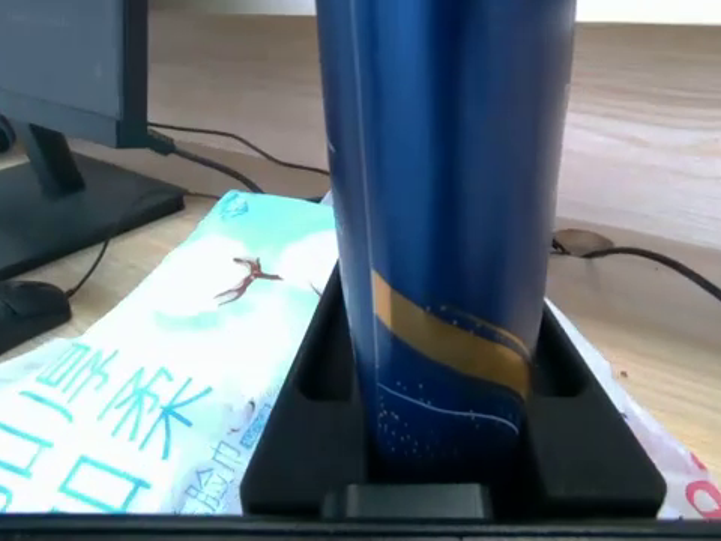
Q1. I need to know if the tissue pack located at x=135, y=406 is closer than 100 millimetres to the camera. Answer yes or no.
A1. no

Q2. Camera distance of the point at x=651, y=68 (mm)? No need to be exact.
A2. Roughly 322 millimetres from the viewpoint.

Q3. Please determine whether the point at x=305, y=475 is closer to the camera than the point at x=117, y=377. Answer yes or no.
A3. yes

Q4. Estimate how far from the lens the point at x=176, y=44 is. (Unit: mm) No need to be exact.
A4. Close to 544 millimetres.

